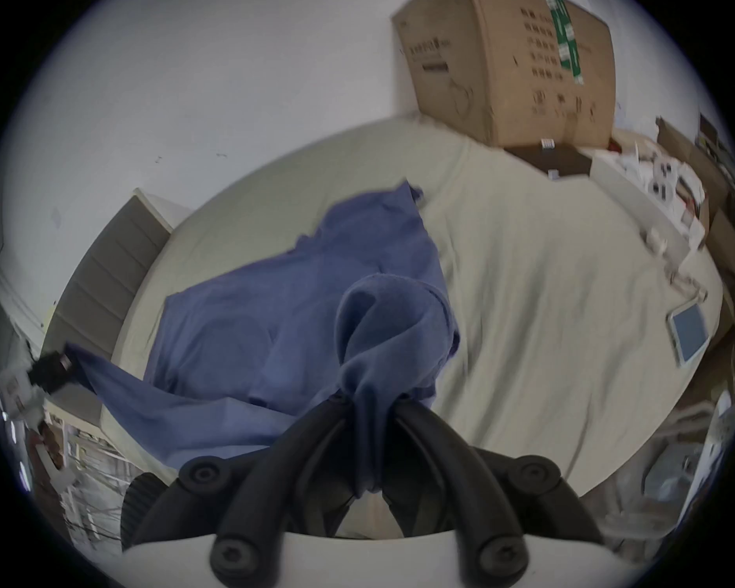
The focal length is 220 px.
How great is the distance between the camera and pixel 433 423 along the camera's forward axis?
7.0 cm

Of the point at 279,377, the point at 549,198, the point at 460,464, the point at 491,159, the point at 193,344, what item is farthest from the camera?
the point at 491,159

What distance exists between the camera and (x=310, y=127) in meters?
0.795

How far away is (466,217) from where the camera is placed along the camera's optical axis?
0.937 feet

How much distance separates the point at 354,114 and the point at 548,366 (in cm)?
108.8

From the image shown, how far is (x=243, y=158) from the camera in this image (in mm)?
833

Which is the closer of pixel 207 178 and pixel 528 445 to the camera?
pixel 528 445

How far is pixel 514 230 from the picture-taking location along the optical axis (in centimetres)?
24.8

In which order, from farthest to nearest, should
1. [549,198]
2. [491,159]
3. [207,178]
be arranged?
1. [207,178]
2. [491,159]
3. [549,198]

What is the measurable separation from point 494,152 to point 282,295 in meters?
0.523

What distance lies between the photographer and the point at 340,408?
0.085 meters

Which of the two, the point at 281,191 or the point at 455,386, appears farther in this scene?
the point at 281,191

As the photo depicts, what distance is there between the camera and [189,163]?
753 mm

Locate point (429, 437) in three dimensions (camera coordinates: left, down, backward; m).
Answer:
(-0.021, 0.048, -0.062)

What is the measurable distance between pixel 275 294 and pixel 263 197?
433mm

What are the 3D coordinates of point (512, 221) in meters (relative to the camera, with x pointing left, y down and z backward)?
(-0.202, -0.100, -0.257)

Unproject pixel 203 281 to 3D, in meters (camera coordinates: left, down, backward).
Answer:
(0.367, -0.029, -0.410)

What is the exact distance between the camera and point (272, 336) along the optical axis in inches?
10.06

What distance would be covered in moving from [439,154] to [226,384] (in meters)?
0.590

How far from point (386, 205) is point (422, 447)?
0.317 metres

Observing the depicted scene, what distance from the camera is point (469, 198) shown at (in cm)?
30.8

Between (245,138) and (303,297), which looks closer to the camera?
(303,297)

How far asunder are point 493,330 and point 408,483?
169 mm
